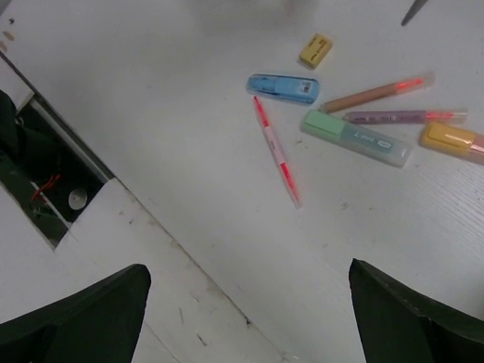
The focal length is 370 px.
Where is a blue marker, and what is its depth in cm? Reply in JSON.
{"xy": [293, 89], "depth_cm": 40.7}
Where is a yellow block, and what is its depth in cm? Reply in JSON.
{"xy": [318, 47], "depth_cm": 40.6}
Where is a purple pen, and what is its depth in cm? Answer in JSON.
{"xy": [394, 117], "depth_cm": 37.5}
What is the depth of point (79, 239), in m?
0.480
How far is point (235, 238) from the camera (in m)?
0.417
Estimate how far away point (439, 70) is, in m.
0.375
